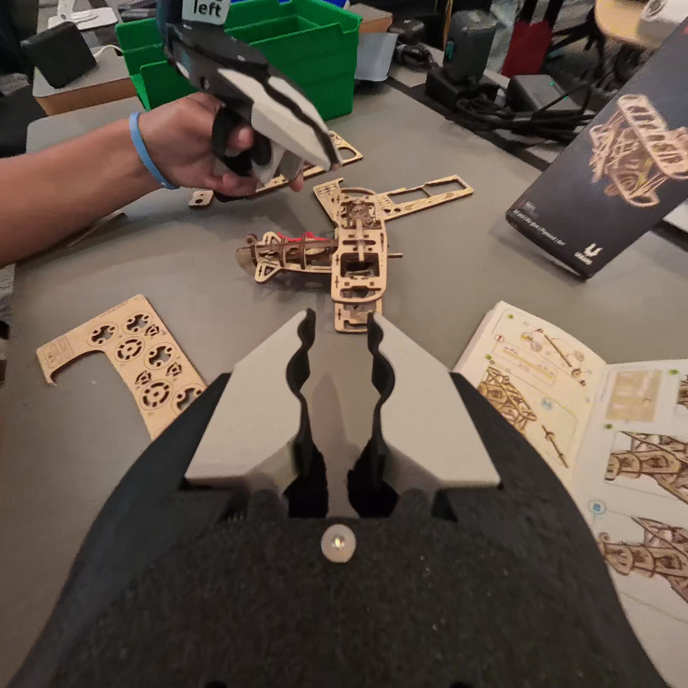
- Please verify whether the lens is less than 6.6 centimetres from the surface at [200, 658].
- yep
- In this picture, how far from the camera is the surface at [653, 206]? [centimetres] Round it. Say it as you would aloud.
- twenty-two centimetres
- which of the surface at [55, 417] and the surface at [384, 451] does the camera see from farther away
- the surface at [55, 417]
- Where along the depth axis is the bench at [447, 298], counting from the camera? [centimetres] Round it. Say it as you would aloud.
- twenty-six centimetres
